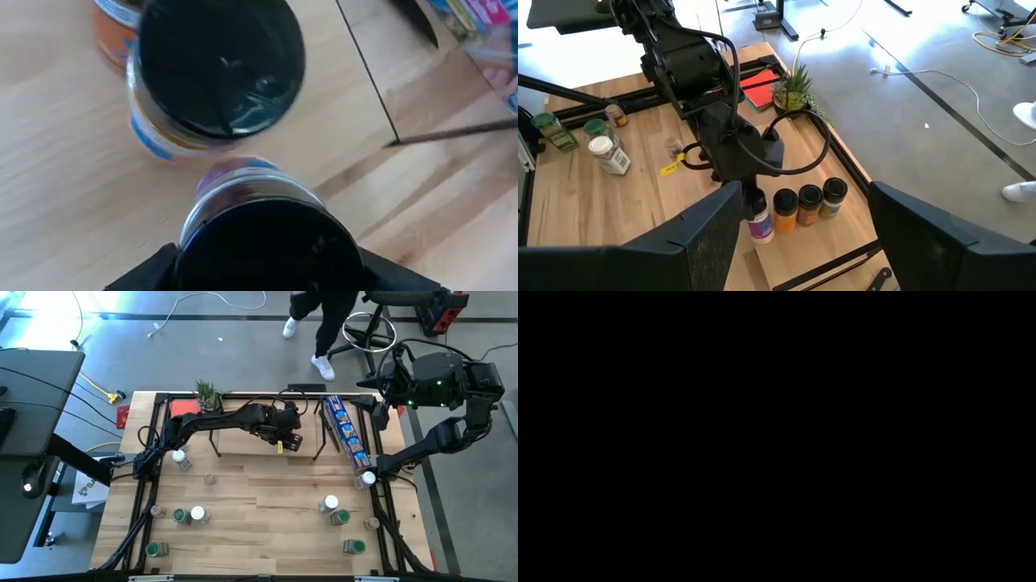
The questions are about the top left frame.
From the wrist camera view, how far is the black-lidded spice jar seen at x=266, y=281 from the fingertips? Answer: Approx. 25 millimetres.
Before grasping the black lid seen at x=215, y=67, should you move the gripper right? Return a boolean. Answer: False
